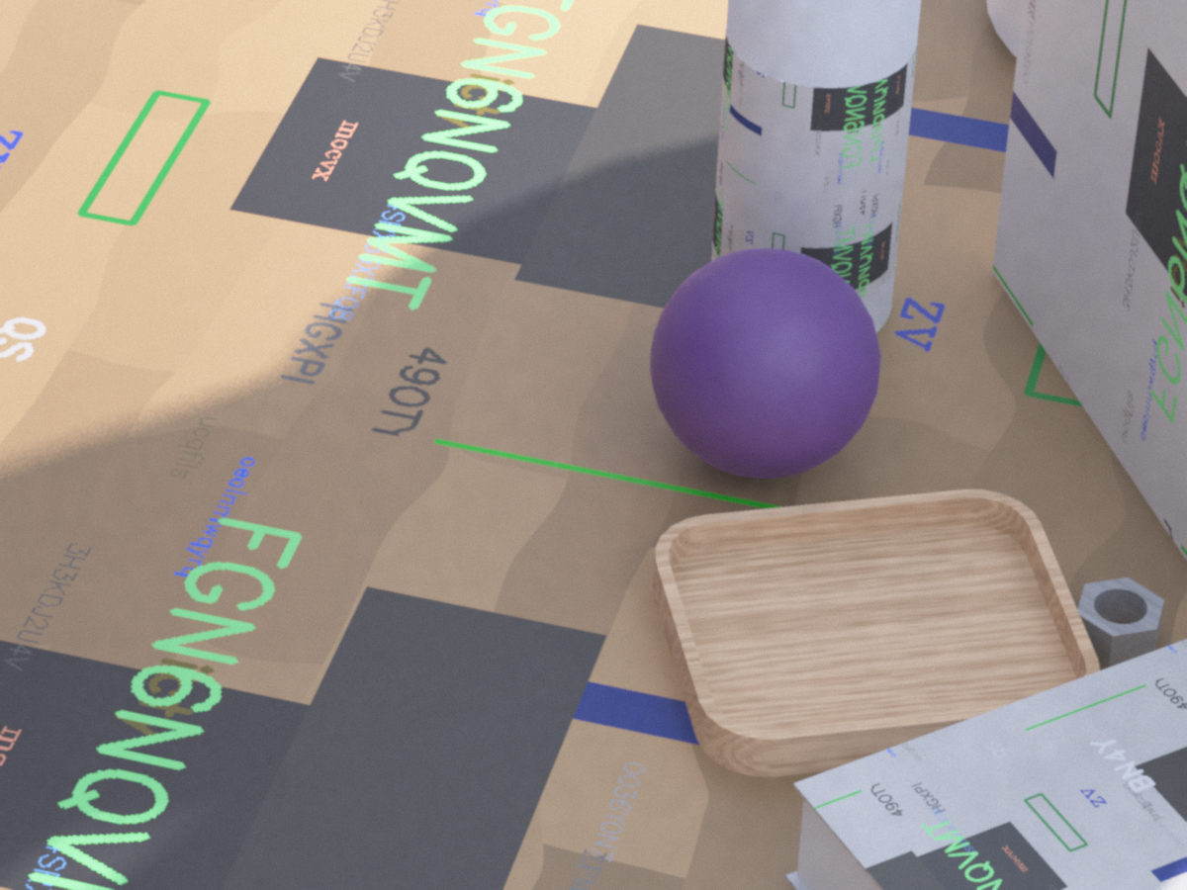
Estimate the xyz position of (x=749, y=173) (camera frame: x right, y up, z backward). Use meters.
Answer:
(0.039, 0.068, -1.084)

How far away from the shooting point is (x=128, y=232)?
3.749ft

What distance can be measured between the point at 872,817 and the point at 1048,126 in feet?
0.74

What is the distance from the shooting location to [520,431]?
3.553ft

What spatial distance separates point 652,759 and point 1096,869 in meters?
0.12

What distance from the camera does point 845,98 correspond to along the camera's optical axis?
3.485 ft

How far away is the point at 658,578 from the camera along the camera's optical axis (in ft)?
3.37

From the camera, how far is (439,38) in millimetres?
1220

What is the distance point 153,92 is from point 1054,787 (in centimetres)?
37.6

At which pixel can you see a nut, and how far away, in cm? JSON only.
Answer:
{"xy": [1125, 609], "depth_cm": 103.1}

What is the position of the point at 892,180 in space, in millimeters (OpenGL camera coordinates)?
(76, 67, -1090)

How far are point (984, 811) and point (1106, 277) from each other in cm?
18.2

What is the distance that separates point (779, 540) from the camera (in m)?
1.05

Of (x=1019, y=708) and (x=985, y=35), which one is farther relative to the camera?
(x=985, y=35)

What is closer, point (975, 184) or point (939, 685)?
point (939, 685)

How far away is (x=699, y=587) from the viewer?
1.03m

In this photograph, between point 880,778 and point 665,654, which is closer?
point 880,778

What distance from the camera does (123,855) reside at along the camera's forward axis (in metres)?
0.96

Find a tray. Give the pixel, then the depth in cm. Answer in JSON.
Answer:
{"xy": [861, 624], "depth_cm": 102.5}
